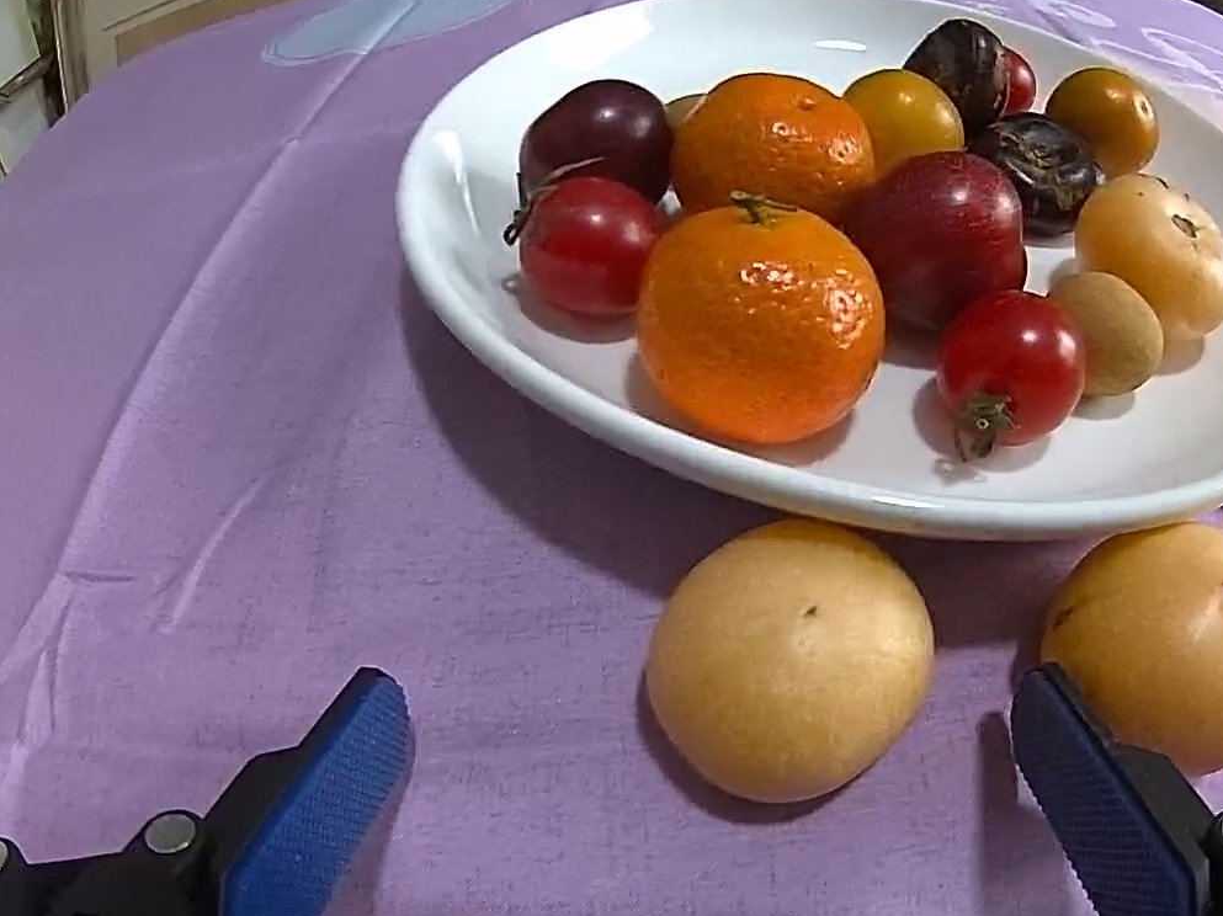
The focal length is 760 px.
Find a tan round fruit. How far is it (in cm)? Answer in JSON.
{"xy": [793, 645], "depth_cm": 10.7}
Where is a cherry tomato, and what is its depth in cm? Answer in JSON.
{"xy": [1013, 351], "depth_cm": 13.2}
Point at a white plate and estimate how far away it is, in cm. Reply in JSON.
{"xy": [1211, 429], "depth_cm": 14.3}
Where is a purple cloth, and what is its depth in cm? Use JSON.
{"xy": [164, 462], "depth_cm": 15.8}
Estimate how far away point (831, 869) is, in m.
0.108
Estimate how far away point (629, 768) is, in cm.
11.9
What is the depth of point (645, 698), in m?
0.127
